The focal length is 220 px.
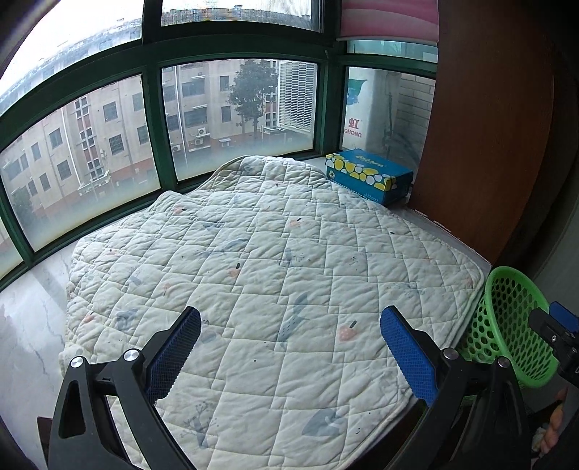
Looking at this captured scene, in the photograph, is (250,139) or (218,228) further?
(250,139)

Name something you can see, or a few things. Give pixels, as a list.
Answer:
- green-framed windows (152,119)
- basket (513,321)

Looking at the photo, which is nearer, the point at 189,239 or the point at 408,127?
the point at 189,239

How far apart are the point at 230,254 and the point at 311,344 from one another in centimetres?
22.6

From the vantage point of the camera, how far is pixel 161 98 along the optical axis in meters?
0.431

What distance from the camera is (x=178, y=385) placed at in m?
0.220

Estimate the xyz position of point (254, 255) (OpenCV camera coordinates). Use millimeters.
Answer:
(-63, 18, 408)

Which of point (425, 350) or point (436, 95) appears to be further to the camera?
point (436, 95)

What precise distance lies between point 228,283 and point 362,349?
0.758ft

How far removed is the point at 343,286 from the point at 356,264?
0.199 feet

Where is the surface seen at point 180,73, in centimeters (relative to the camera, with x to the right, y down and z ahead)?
(-30.5, -48.6, 43.2)

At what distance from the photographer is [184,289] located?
34.2 cm

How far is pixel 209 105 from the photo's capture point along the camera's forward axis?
0.548m

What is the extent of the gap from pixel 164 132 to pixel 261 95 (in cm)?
34.3

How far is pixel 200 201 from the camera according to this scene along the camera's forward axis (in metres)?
0.561

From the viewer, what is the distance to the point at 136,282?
13.58 inches

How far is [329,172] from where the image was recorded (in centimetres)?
65.7

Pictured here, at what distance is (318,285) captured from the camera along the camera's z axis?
0.357 meters
